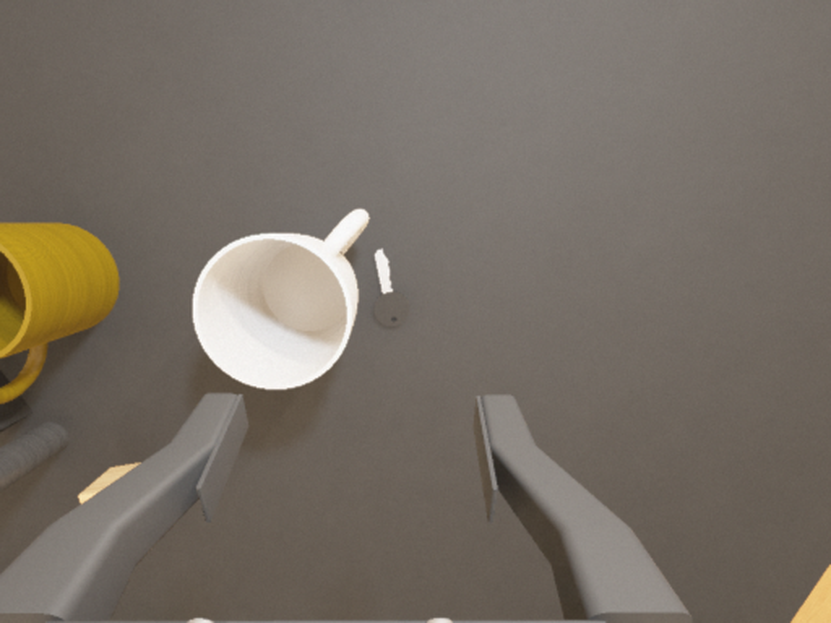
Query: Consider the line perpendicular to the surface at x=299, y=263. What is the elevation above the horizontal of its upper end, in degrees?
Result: about 90 deg
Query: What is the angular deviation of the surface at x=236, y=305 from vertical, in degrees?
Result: about 3 deg
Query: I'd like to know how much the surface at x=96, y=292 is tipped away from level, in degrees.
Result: about 90 deg
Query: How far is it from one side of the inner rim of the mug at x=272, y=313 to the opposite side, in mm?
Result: about 77 mm
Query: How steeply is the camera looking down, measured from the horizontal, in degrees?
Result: about 80 deg
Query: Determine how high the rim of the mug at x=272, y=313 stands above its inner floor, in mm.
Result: about 106 mm
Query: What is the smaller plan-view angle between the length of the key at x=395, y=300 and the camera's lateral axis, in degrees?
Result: about 88 deg
